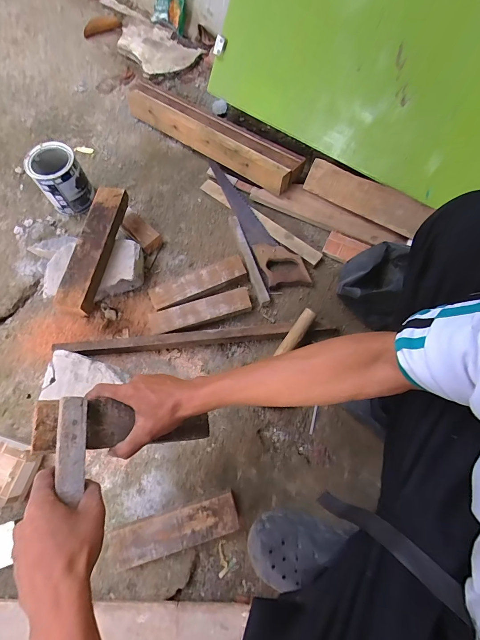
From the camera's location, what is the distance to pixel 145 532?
1.864 ft

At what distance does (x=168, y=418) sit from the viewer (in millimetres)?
413

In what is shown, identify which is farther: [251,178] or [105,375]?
[251,178]

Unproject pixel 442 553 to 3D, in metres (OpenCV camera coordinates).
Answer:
(0.213, 0.245, 0.341)

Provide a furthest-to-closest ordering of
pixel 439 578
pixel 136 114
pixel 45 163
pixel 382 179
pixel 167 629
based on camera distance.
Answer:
1. pixel 382 179
2. pixel 136 114
3. pixel 45 163
4. pixel 167 629
5. pixel 439 578

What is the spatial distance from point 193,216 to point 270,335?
1.239ft

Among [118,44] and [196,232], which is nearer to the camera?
[196,232]

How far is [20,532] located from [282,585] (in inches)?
16.89

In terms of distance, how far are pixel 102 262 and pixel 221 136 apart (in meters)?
0.442

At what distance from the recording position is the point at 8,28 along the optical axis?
3.402 ft

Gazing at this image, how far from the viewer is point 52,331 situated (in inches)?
28.68

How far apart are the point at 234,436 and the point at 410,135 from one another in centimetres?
90.5

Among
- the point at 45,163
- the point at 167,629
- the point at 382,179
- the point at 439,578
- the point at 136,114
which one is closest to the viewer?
the point at 439,578

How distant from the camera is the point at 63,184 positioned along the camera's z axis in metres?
0.755

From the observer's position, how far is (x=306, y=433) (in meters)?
0.671

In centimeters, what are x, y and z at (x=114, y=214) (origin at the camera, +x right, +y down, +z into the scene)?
(-26.9, -22.7, 70.0)

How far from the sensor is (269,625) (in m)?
0.341

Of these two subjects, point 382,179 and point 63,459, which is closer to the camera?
point 63,459

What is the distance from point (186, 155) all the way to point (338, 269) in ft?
1.721

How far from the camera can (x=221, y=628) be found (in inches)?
21.45

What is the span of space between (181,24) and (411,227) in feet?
3.076

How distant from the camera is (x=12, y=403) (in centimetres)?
68.4

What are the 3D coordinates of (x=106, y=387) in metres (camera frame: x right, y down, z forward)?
(-0.175, 0.089, 0.427)
